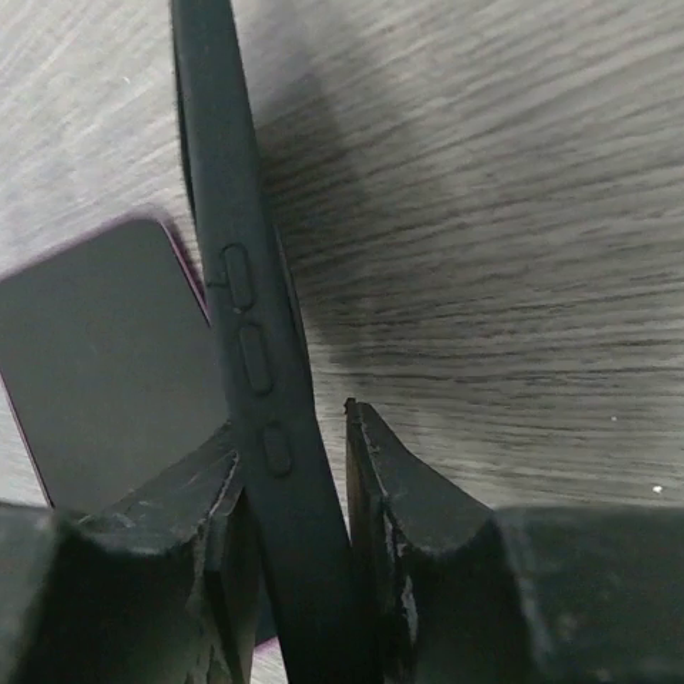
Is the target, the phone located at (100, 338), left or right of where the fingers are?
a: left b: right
a
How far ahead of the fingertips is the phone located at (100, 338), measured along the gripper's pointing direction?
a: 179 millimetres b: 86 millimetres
b
